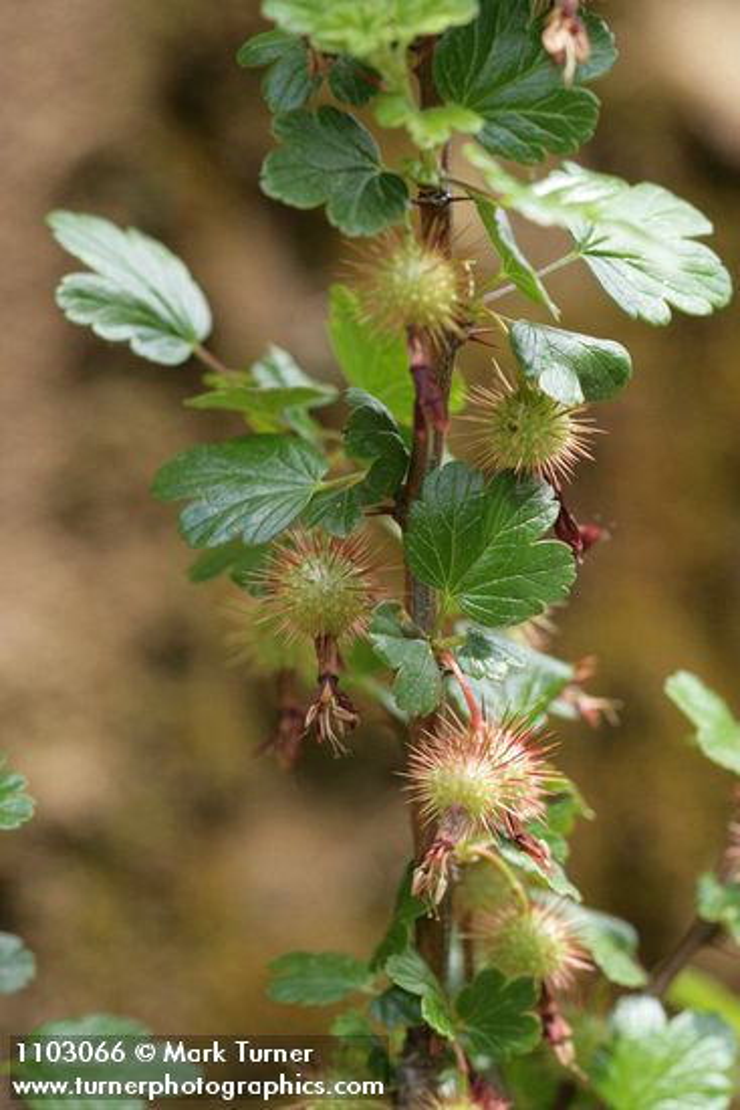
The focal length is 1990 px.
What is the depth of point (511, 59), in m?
0.249
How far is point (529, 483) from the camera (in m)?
0.259
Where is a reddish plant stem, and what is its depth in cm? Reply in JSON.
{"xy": [414, 485], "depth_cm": 26.3}
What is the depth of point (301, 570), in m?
0.265
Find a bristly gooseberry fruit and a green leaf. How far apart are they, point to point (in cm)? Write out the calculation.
Bristly gooseberry fruit: pixel (480, 775), depth ≈ 25.3 cm
Green leaf: pixel (624, 237), depth ≈ 24.1 cm
Offset across the image ≈ 6.8 cm
Depth offset = 25.3 - 24.1 = 1.2 cm
Total distance = sqrt(offset across the image^2 + depth offset^2) = sqrt(6.8^2 + 1.2^2) = 6.9 cm
